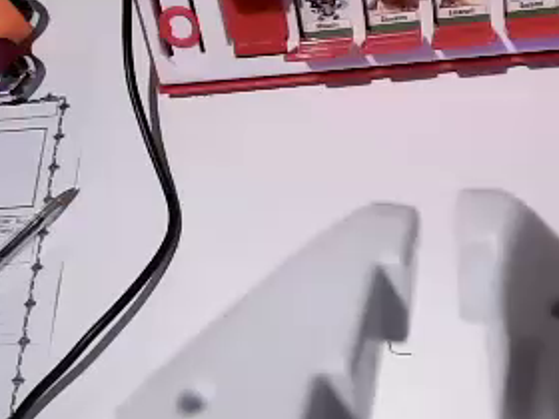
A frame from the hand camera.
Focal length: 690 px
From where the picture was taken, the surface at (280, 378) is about 3 in away.
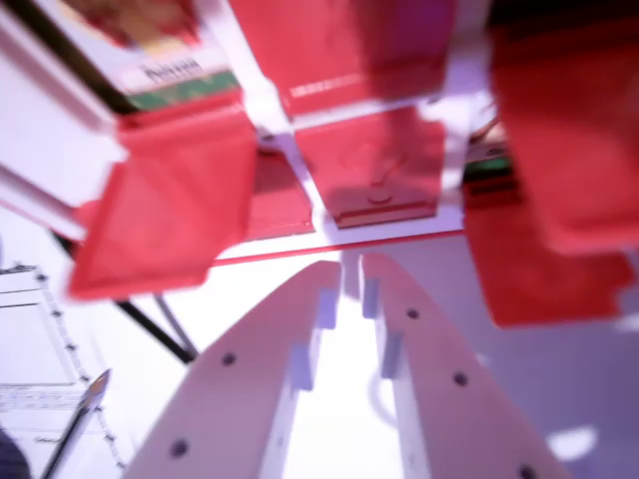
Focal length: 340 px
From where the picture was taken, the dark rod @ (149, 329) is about 5 in away.
